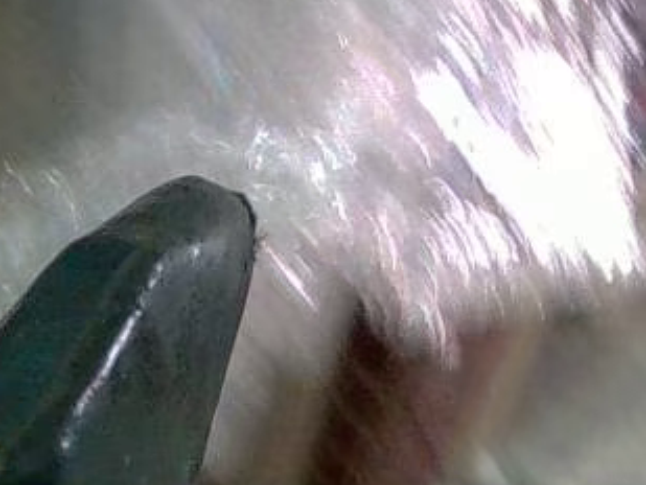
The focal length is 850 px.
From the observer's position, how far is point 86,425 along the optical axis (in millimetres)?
67

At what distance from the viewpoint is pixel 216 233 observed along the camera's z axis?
92 mm

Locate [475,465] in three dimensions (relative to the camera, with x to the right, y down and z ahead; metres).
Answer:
(0.177, 0.256, 0.988)

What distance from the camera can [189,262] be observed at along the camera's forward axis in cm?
8.4

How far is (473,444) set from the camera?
0.974 meters

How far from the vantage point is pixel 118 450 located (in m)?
0.072

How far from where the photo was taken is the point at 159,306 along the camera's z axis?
0.253ft

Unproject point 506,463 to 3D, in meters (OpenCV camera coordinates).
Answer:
(0.216, 0.257, 0.997)

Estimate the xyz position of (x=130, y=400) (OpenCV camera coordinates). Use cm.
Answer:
(-1.5, 1.3, 7.3)

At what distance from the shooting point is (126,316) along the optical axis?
0.073m

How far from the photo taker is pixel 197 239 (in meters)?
0.086

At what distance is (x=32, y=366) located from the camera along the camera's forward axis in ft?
0.224
